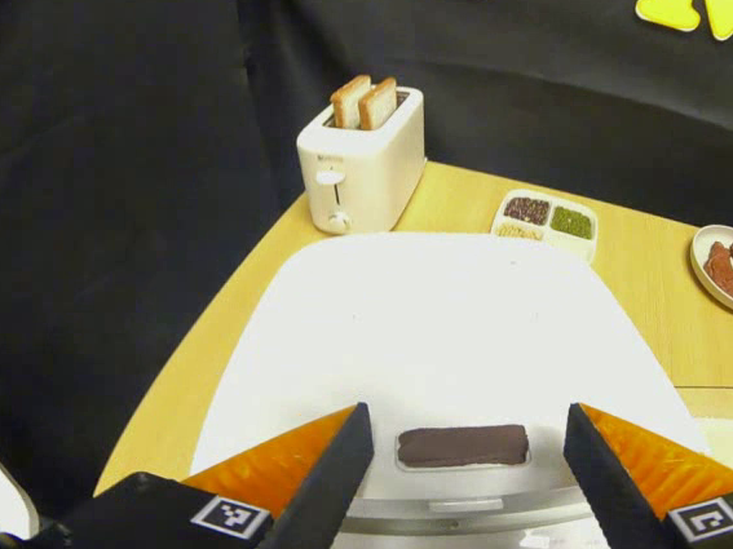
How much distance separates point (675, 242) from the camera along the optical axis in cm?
53.0

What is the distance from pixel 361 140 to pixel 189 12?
45.3 cm

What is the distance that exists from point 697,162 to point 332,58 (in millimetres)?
705

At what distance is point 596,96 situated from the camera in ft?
1.750

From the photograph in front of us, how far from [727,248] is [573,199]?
0.959 feet

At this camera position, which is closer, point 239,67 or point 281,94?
point 239,67

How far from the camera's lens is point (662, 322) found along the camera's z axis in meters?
0.434

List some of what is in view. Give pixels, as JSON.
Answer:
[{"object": "white rice cooker", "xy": [435, 332]}, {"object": "dark panel", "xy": [462, 445]}]

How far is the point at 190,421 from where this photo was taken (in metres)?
0.412

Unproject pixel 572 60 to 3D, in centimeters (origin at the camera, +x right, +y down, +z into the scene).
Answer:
(30.1, -38.7, 50.7)

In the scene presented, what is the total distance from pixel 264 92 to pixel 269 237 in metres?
0.373

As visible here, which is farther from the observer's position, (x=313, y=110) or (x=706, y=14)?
(x=313, y=110)

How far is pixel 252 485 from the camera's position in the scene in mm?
103

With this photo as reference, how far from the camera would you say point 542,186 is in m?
0.694

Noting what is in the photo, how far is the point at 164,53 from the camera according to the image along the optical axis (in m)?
0.549

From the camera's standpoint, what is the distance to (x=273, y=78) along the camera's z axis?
0.722 metres

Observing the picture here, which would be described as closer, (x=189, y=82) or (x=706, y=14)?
(x=706, y=14)

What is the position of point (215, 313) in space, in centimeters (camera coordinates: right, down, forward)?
(-20.0, 5.8, 51.4)
